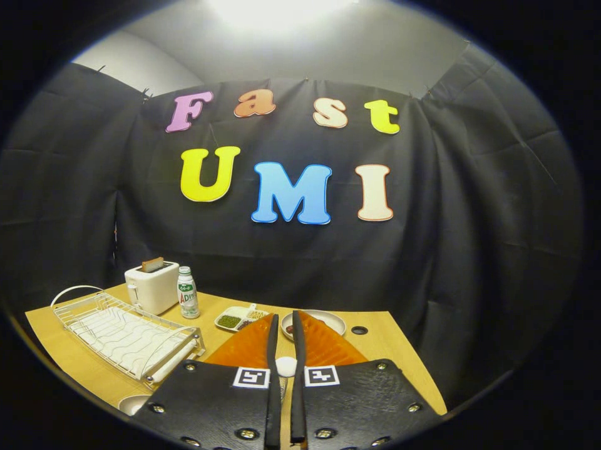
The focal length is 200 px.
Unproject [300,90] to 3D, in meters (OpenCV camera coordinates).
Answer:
(0.011, -0.798, 0.838)

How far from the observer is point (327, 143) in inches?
33.46

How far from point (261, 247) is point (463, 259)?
0.863m

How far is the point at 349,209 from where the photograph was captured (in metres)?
0.857

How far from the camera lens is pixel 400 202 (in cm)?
83.9

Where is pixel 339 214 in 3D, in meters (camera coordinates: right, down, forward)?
(0.166, -0.054, 0.858)

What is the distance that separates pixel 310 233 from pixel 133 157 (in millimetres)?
1074

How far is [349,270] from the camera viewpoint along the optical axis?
2.806 ft

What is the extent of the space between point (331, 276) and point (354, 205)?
36.3 centimetres

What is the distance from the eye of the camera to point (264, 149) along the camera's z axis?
840 millimetres

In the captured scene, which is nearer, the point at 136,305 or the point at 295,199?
the point at 136,305

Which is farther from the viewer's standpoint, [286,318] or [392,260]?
[392,260]

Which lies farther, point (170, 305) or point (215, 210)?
point (215, 210)

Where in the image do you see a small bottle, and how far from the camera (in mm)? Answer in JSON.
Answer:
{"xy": [187, 292], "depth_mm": 515}

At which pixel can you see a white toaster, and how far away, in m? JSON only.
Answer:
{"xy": [153, 285], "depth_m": 0.474}

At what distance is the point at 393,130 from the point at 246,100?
752 mm

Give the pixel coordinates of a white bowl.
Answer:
(330, 320)

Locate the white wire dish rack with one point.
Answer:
[127,337]

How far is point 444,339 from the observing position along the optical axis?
0.572 meters

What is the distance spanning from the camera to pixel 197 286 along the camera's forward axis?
846mm

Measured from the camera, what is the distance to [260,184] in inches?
33.24

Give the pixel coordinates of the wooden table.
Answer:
[70,349]
